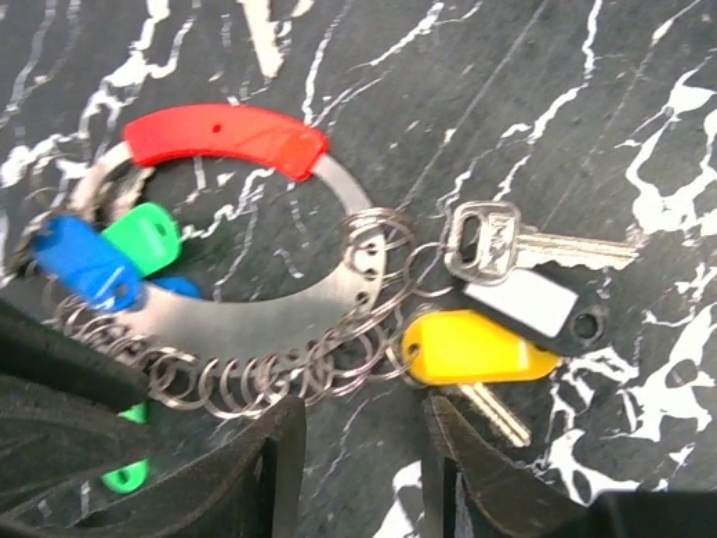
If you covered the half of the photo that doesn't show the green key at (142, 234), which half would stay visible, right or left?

left

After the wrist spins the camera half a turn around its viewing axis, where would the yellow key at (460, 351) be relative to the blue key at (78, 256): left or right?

left

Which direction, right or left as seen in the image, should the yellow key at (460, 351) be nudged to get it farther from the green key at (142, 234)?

right

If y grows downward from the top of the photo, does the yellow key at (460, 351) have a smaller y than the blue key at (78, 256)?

no

